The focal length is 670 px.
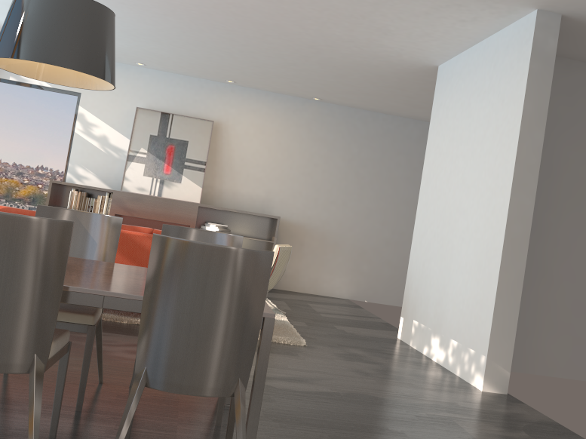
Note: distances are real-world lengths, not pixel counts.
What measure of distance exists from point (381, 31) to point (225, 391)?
4935 mm

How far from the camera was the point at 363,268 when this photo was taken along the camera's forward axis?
11.1 meters

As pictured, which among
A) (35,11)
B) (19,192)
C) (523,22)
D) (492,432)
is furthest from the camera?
(19,192)

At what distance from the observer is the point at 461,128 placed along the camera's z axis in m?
6.63

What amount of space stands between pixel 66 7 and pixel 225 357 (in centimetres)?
169

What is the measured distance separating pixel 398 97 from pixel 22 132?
18.9 feet

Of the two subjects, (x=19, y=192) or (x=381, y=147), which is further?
(x=381, y=147)

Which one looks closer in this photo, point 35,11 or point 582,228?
point 35,11

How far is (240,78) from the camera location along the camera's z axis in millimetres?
10118

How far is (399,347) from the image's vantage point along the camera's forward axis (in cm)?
694

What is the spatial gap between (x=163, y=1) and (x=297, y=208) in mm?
4751

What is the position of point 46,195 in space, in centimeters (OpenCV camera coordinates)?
(-381, -37, 1042)

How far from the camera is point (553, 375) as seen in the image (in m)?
6.59

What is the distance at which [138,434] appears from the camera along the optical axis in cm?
319

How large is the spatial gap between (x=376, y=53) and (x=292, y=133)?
353cm

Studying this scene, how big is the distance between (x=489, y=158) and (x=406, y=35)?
1.64m

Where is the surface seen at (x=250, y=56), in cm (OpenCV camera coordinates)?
(-55, -212, 867)

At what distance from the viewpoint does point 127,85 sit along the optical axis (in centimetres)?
1050

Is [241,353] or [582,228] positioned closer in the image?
[241,353]

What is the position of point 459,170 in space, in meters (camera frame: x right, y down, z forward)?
(1.64, -0.48, 6.52)

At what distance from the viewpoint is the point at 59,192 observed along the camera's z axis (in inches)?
403

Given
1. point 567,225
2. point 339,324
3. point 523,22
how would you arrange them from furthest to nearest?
point 339,324, point 567,225, point 523,22

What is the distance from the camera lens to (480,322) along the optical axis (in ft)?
18.3
